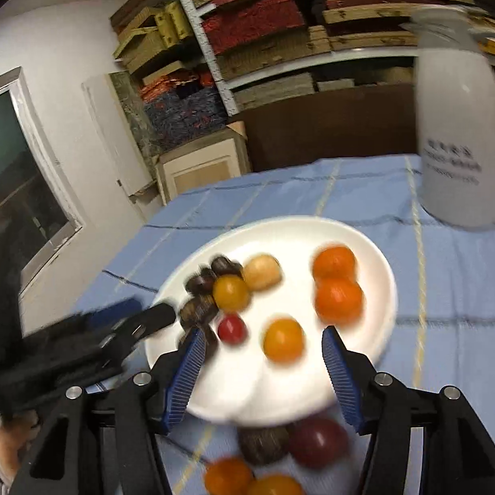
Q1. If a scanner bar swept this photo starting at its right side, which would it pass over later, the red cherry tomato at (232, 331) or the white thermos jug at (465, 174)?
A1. The red cherry tomato

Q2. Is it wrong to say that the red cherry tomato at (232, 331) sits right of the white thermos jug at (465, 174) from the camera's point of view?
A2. Yes

